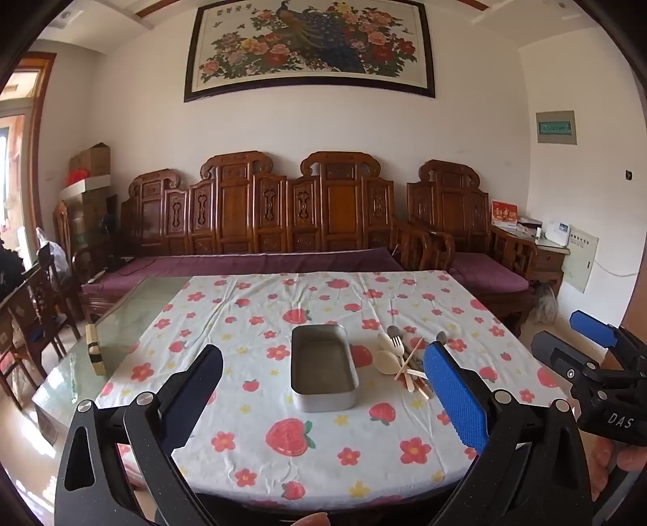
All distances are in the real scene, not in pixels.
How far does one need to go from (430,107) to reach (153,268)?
216.9cm

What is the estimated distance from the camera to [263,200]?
1.523 meters

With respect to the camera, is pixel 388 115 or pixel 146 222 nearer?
pixel 388 115

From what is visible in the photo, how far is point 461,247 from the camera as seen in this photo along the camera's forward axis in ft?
5.213

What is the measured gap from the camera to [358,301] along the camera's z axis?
0.778m

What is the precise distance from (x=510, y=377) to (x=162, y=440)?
641 millimetres

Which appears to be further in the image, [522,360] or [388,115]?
[388,115]

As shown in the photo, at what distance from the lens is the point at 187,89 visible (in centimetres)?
122.3

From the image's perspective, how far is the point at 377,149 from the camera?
1486 millimetres

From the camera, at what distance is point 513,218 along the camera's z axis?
152.1 centimetres

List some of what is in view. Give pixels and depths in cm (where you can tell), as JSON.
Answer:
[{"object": "empty grey metal tray", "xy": [324, 399], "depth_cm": 38.5}, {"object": "flowered tablecloth", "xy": [259, 449], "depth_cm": 32.3}, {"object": "small block", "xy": [95, 348]}]

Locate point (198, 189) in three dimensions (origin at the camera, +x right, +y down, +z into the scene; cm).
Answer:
(-86.3, -59.6, 149.4)

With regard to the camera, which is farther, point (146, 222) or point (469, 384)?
point (146, 222)

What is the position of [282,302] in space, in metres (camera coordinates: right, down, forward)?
(-0.125, 0.085, 0.766)

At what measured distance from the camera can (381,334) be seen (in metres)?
0.578

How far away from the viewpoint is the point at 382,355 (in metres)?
0.545

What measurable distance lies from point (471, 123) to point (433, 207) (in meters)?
0.797

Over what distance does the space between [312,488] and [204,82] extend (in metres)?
2.101
